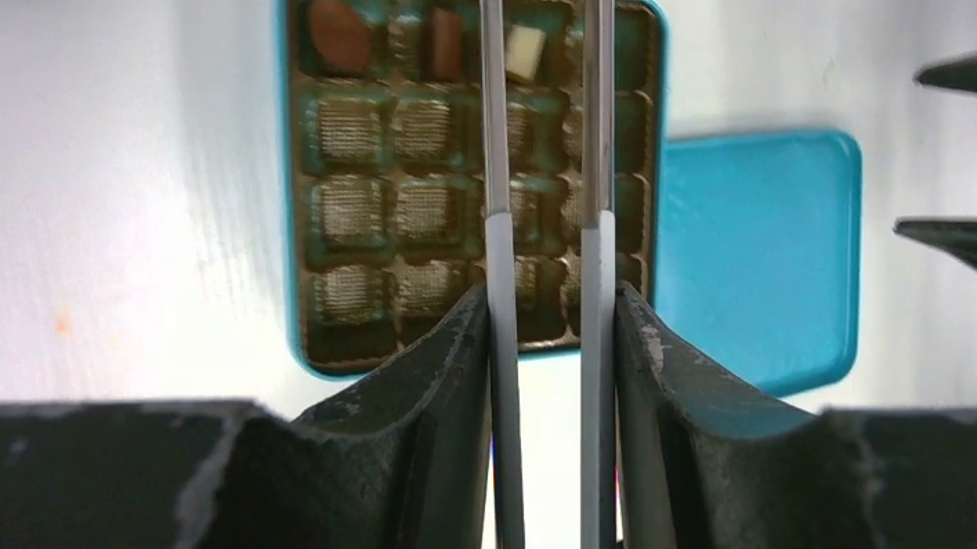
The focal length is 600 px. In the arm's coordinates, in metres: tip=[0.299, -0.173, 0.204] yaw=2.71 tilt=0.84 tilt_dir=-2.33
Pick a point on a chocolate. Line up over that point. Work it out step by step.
Chocolate: pixel (342, 33)
Going straight down, the gripper lands at: (446, 227)
Error right in the picture ≈ -0.046 m
Error up in the picture ≈ 0.091 m
Picture right, in the arm's axes = (cos(yaw), sin(yaw)) = (cos(2.71), sin(2.71)) = (-0.908, 0.418)
Picture up, in the arm's axes = (-sin(yaw), cos(yaw)) = (-0.418, -0.908)
Move = error right · picture right + error up · picture up = -0.046 · (-0.908, 0.418) + 0.091 · (-0.418, -0.908) = (0.004, -0.102) m
New position = tip + move = (0.299, -0.173) + (0.004, -0.102) = (0.303, -0.275) m
Distance to move = √(0.004² + (-0.102)²) = 0.102 m
Lined up before moving (within 0.02 m)? 0.102 ≥ 0.02, so no
